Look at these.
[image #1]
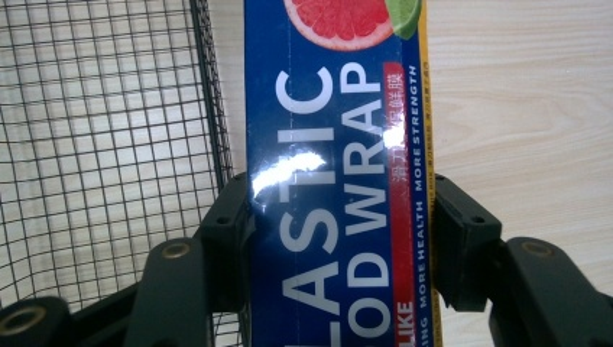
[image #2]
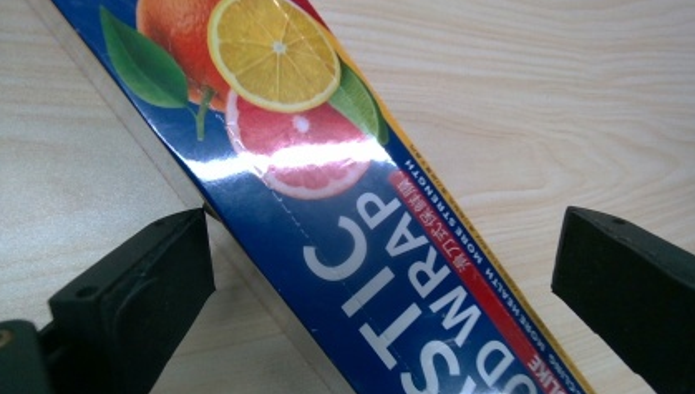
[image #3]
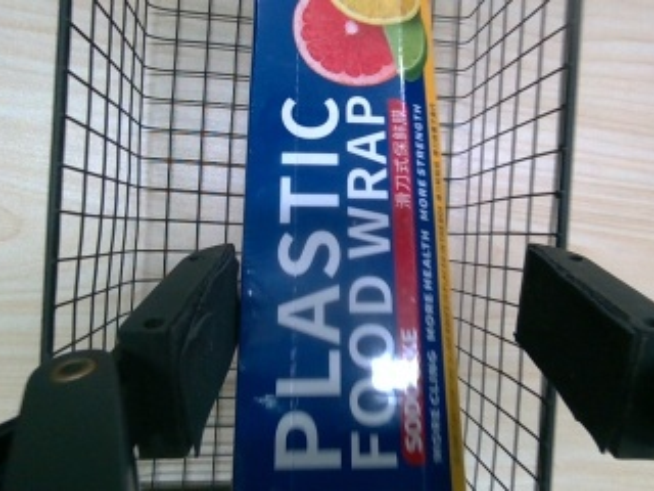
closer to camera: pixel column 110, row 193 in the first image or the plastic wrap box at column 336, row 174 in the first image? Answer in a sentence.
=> The plastic wrap box at column 336, row 174 in the first image is closer to the camera.
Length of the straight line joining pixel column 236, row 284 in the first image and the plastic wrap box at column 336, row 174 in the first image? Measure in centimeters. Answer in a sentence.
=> It comes to 3.6 cm.
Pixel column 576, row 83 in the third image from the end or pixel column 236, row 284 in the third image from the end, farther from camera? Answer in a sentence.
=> Pixel column 576, row 83 in the third image from the end, it's more distant.
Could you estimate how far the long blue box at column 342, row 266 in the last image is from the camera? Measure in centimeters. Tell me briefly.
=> Roughly 9.7 cm.
